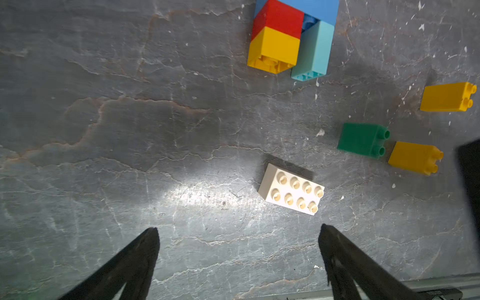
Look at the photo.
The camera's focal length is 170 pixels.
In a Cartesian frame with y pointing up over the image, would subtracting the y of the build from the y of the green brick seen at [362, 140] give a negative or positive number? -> negative
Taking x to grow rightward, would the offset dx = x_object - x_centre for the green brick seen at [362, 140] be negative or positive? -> positive
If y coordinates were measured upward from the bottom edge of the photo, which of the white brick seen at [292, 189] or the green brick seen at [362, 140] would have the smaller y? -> the white brick
